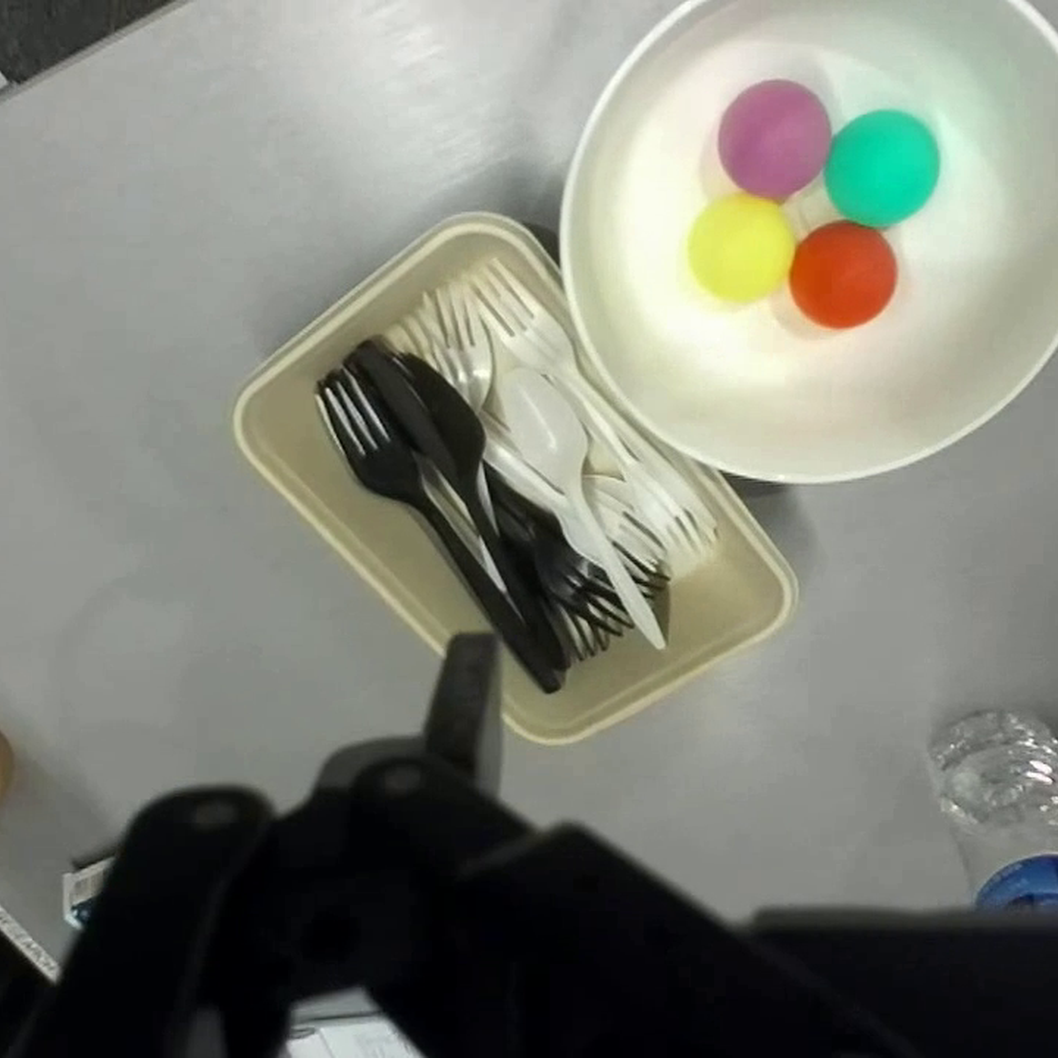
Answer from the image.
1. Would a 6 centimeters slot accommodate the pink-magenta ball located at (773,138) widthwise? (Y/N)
Y.
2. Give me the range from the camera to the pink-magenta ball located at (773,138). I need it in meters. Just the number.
0.370
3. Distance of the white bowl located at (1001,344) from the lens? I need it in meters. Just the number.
0.384
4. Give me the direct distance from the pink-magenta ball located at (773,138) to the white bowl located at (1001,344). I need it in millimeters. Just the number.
109
